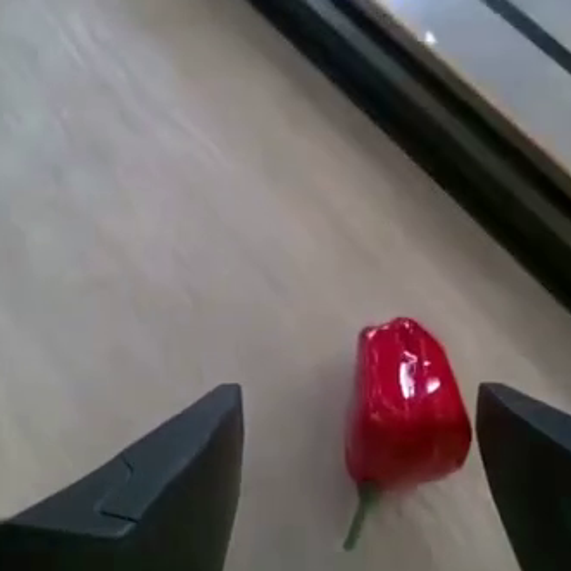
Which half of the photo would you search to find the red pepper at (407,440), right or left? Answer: right
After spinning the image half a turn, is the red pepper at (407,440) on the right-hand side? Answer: no
